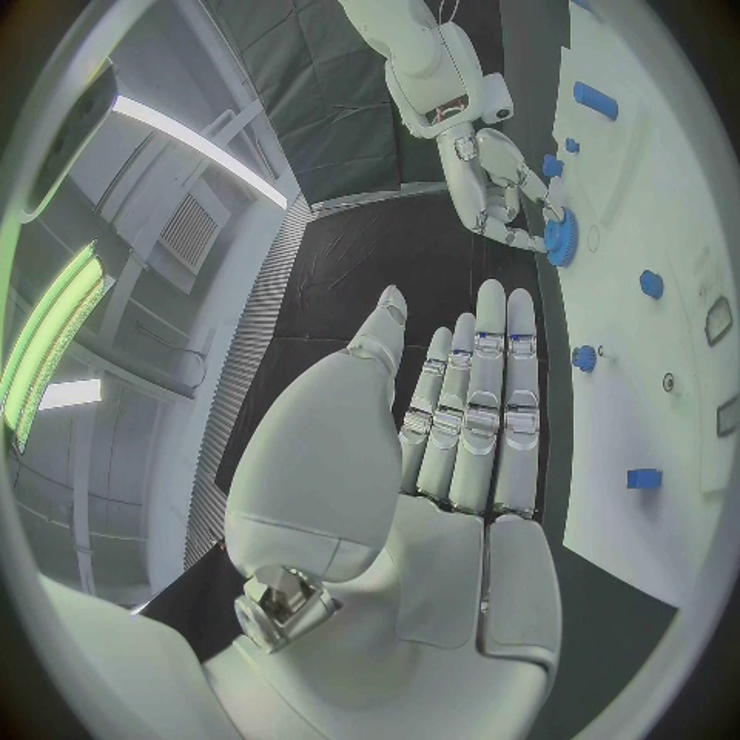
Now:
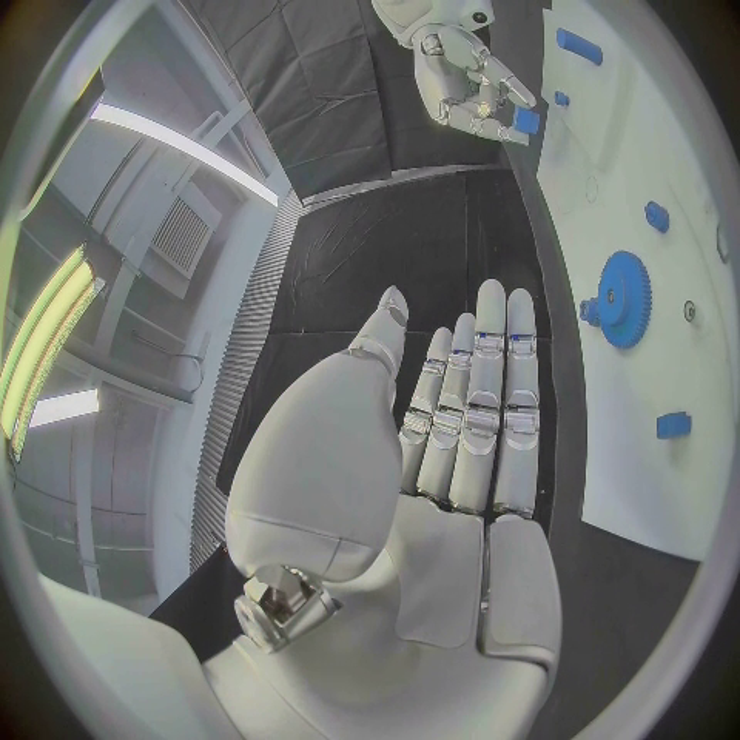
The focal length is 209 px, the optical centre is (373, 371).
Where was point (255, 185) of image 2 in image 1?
[264, 187]
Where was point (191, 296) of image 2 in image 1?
[197, 292]
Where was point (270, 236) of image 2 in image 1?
[277, 239]
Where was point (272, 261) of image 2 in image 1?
[278, 264]
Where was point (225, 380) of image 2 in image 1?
[228, 378]
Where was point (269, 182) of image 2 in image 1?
[278, 184]
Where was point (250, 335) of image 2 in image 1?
[254, 336]
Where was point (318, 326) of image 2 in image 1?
[322, 333]
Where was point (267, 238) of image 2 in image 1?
[274, 240]
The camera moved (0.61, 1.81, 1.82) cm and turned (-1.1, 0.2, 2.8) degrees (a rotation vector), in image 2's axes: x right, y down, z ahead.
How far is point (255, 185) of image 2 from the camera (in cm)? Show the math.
Same point in image 1: (264, 187)
Lens distortion: too large to triangulate
Estimated depth ≈ 131.0 cm
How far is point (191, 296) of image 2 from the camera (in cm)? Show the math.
Same point in image 1: (197, 292)
Lens distortion: too large to triangulate
Estimated depth ≈ 143.5 cm
